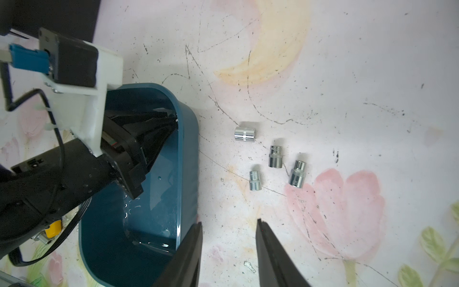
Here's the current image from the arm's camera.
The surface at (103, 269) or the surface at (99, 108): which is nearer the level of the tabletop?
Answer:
the surface at (103, 269)
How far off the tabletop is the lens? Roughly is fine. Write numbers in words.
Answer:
twenty-two centimetres
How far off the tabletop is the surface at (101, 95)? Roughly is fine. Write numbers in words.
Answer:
twelve centimetres
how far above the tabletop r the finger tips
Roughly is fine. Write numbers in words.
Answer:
thirteen centimetres
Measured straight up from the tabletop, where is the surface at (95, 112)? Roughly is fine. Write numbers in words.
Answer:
twelve centimetres
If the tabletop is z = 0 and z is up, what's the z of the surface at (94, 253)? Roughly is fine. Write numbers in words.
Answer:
six centimetres
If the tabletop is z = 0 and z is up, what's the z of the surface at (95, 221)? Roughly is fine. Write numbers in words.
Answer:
five centimetres
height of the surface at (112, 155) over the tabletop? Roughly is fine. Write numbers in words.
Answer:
eleven centimetres
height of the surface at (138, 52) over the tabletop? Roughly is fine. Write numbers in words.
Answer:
zero centimetres
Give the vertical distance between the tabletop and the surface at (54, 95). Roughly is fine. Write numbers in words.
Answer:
fourteen centimetres
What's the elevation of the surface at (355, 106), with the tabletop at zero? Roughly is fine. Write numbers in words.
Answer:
zero centimetres
